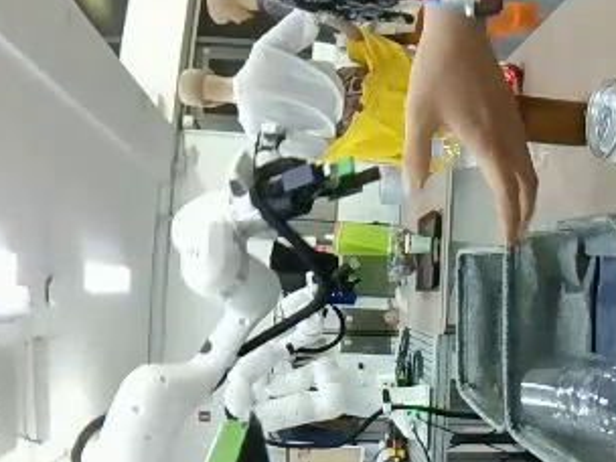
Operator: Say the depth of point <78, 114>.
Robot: Approximately 3.911 meters.
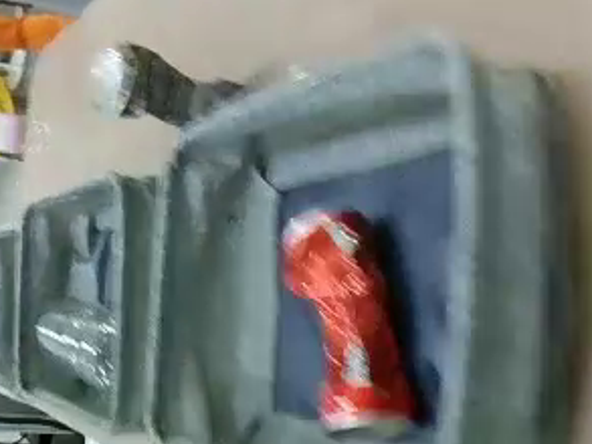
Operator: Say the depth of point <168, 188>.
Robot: Approximately 0.518 meters.
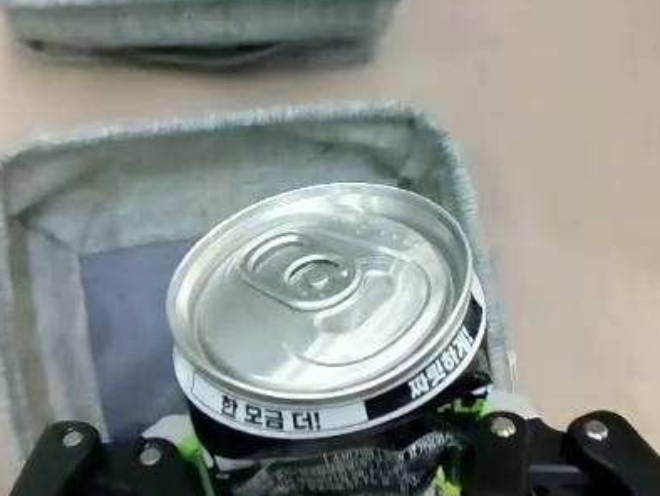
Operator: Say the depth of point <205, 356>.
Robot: Approximately 0.113 meters.
